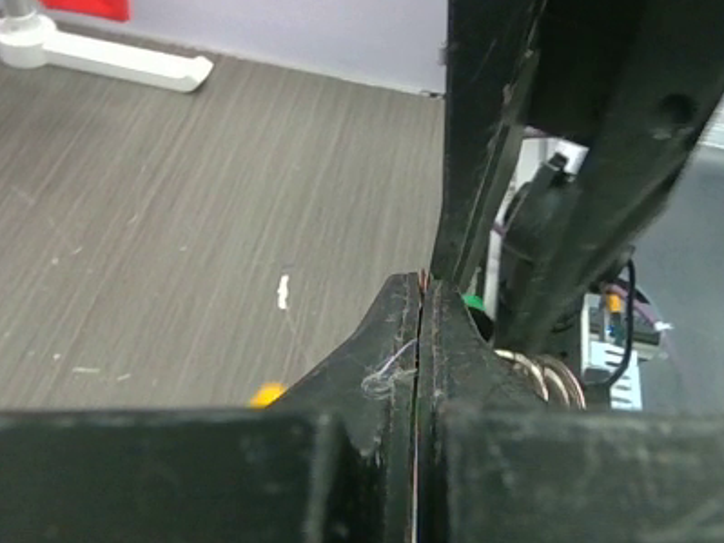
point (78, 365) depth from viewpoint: 21 in
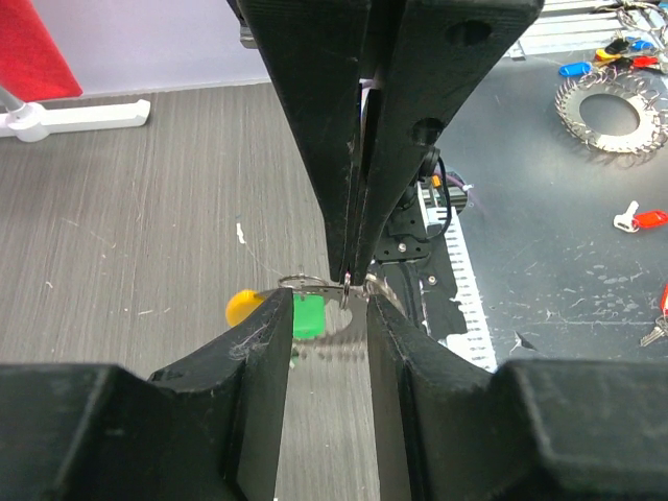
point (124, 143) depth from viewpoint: 24 in
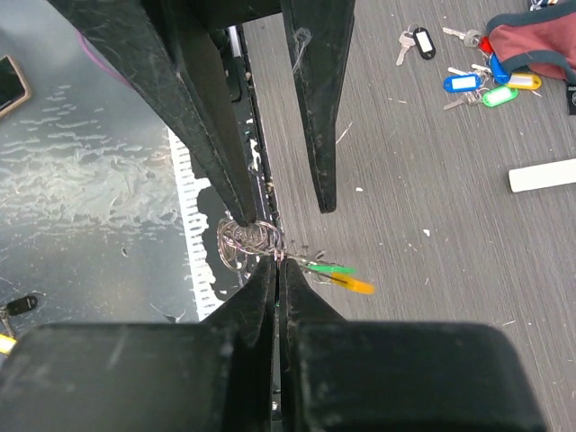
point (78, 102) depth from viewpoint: 21 in
